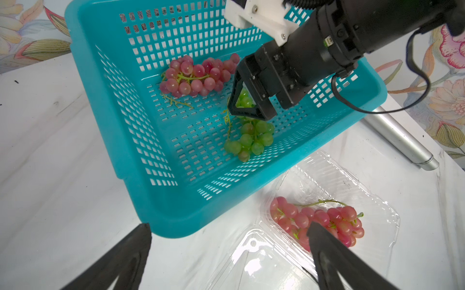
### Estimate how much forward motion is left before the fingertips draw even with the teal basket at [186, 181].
About 12.0 cm

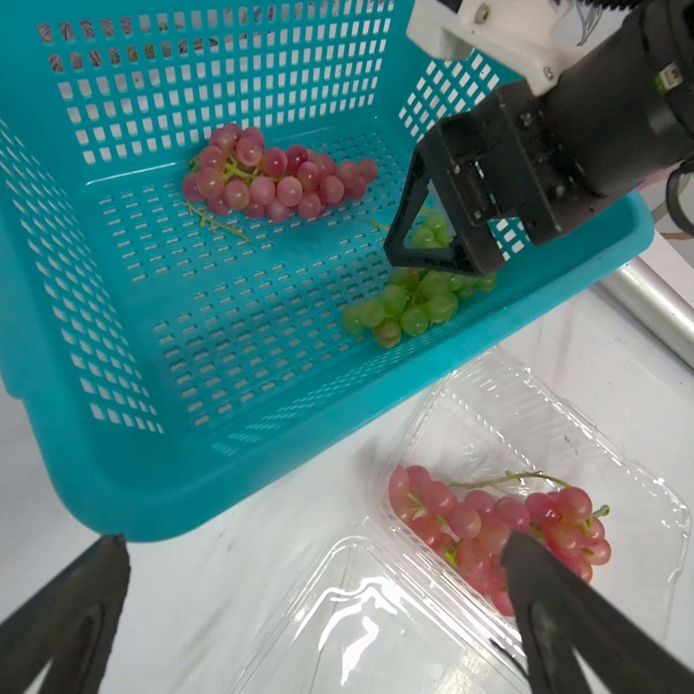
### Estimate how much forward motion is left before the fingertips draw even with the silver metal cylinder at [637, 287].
About 25.5 cm

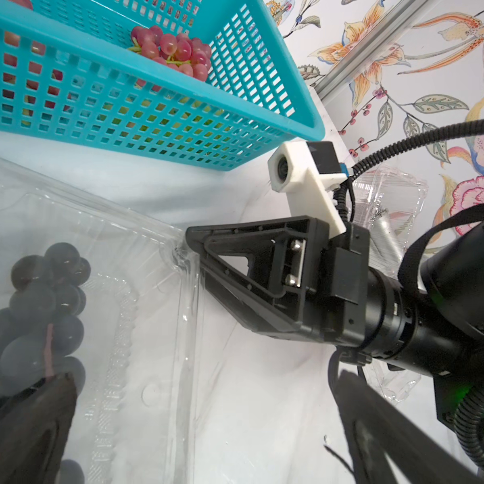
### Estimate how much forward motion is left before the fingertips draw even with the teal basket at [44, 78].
About 10.5 cm

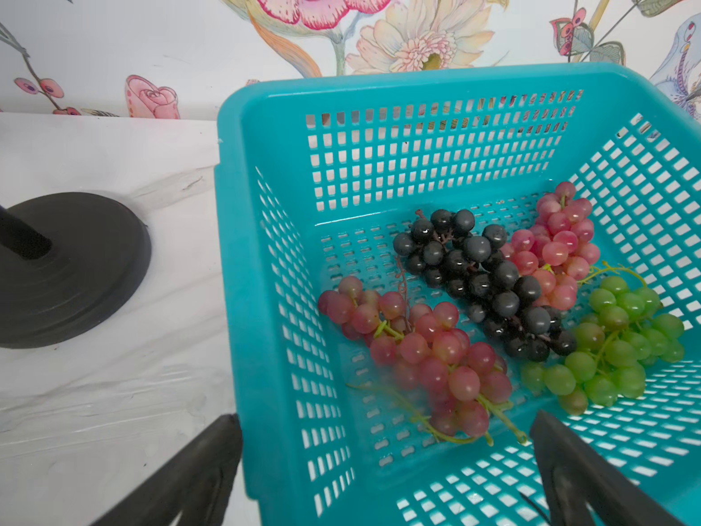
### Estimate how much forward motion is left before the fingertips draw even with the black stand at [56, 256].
About 12.1 cm

